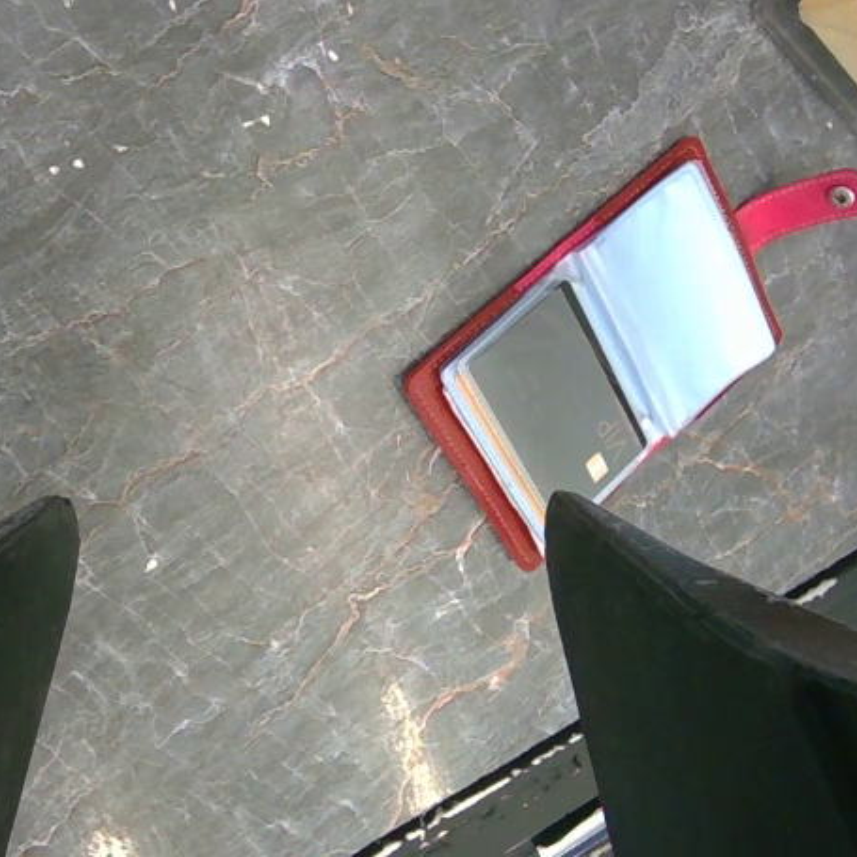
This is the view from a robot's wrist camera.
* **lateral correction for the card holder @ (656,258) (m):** right by 0.136
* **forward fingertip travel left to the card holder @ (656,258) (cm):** 16.7
